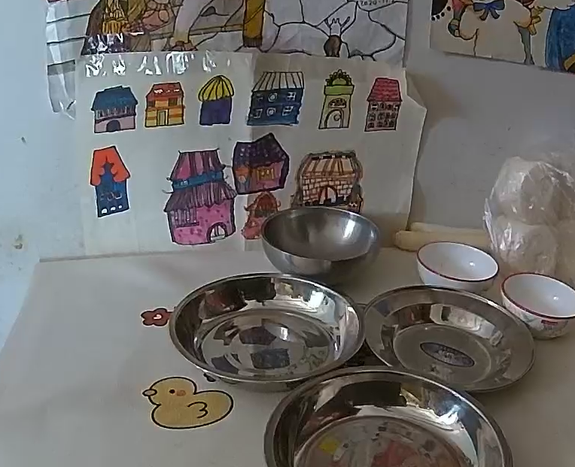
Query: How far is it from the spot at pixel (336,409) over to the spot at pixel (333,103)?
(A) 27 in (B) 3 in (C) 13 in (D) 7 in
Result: C
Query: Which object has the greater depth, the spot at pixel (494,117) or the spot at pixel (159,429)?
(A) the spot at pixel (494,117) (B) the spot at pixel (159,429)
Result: A
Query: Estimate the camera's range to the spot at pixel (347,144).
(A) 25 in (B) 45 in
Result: A
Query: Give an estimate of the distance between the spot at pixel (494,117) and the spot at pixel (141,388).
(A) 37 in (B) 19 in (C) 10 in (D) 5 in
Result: B
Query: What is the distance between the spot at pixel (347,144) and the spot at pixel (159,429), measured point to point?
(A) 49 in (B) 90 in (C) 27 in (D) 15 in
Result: D
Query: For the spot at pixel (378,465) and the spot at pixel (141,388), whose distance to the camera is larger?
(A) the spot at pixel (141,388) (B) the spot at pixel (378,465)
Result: A
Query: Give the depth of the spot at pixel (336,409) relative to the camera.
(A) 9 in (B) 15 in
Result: B
